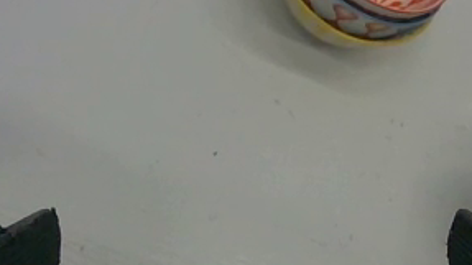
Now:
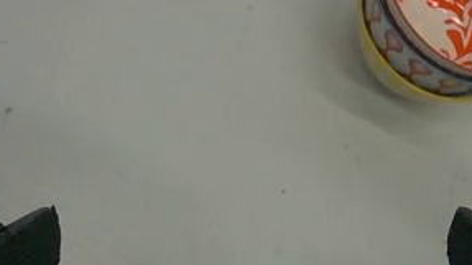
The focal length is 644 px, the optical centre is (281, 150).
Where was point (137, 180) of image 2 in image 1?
[56, 157]
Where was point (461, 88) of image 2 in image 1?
[389, 30]
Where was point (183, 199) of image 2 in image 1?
[108, 173]
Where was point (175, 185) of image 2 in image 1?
[98, 158]
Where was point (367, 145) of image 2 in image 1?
[299, 98]
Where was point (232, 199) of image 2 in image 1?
[161, 168]
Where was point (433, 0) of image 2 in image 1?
out of view
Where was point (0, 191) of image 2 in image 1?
out of view
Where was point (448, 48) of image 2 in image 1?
out of view
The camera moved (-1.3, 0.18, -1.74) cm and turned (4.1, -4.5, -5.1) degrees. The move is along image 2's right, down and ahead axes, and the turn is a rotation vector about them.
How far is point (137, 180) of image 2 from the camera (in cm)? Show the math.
Same point in image 1: (56, 157)
Lens distortion: small
Without the rotation = (56, 157) rotated by (-4.1, 4.5, 5.1) degrees = (109, 185)
Parallax in x = 109 - 137 = -28 px
Pixels from centre = 109 - 281 = -172 px
Depth = (focal length * move right - pixels from centre * move ahead) / parallax = (644 * (-1.3) - (-172) * (-1.74)) / (-28) = (-837.2 - 299.28) / (-28) = -1136.48 / (-28) = 40.6 cm
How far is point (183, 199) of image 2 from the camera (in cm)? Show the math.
Same point in image 1: (108, 173)
Lens distortion: small
Without the rotation = (108, 173) rotated by (-4.1, 4.5, 5.1) degrees = (157, 205)
Parallax in x = 157 - 183 = -26 px
Pixels from centre = 157 - 281 = -124 px
Depth = (focal length * move right - pixels from centre * move ahead) / parallax = (644 * (-1.3) - (-124) * (-1.74)) / (-26) = (-837.2 - 215.76) / (-26) = -1052.96 / (-26) = 40.5 cm
